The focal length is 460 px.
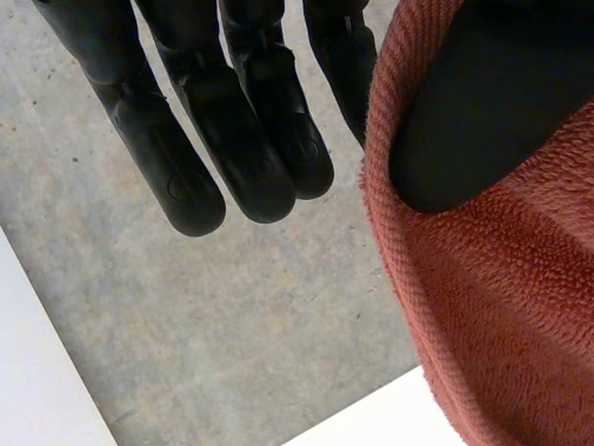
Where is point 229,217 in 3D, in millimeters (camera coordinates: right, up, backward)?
(-90, 8, -632)

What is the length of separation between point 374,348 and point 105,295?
1.212 ft

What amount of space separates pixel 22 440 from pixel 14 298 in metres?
0.177

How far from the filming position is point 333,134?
2.100 ft

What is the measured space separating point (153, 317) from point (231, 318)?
0.103 meters

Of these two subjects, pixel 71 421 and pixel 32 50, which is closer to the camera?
pixel 71 421

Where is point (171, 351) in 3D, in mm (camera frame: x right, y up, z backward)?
(-168, -172, -623)

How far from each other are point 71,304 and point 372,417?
0.417 m

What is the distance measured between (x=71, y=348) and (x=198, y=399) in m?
0.180

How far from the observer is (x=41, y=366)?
0.555m

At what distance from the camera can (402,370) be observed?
626 millimetres

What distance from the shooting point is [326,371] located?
625mm

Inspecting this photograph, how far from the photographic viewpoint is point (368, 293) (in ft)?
2.069

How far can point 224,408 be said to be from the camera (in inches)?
24.42

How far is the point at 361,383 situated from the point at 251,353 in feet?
0.511

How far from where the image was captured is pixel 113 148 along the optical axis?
633 mm

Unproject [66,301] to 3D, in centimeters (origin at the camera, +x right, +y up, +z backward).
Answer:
(-30.6, -10.5, -62.3)

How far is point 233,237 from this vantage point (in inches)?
24.83

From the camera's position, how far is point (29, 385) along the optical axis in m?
0.523
